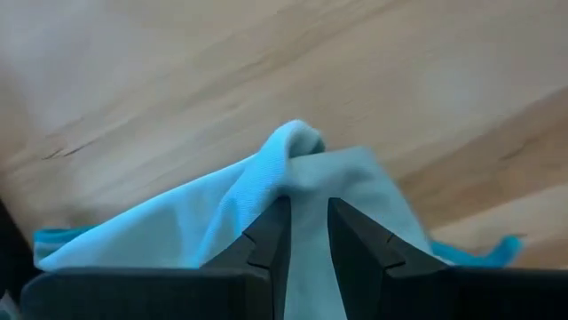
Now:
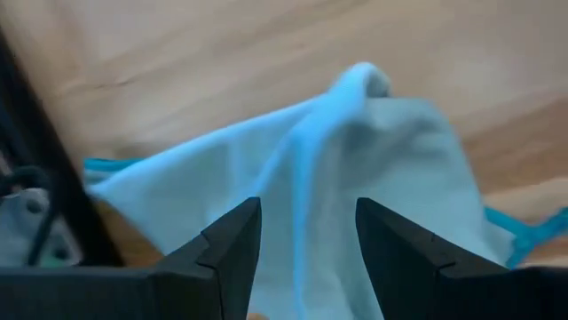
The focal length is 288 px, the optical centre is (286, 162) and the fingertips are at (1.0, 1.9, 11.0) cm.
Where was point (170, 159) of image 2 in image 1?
[119, 226]
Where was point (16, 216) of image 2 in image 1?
out of view
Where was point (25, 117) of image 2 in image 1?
out of view
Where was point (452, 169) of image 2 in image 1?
[392, 210]
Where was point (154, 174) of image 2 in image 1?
[106, 241]
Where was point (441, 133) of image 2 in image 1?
[376, 180]
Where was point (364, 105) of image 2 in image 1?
[288, 166]
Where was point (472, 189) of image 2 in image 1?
[415, 227]
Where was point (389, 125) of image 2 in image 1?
[318, 182]
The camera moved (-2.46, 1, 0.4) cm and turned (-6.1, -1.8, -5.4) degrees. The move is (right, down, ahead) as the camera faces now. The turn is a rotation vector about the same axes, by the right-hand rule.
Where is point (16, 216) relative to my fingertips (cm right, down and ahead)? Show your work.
Match in image 1: out of view, so can't triangulate
Estimated depth ≈ 16.9 cm
Right of the camera ≈ -16.0 cm
Down from the camera ≈ 3.2 cm
Offset = (right, down, depth) - fingertips = (-16.0, 3.2, 16.9) - (1.0, 1.9, 11.0) = (-17.0, 1.3, 5.9) cm
Would the fingertips close on that exact spot? no
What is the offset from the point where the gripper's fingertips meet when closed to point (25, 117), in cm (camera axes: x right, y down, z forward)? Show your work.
Match in image 1: out of view, so can't triangulate
Estimated depth ≈ 16.9 cm
Right of the camera ≈ -15.5 cm
Down from the camera ≈ -2.7 cm
Offset = (right, down, depth) - fingertips = (-15.5, -2.7, 16.9) - (1.0, 1.9, 11.0) = (-16.5, -4.6, 5.9) cm
Would the fingertips close on that exact spot? no
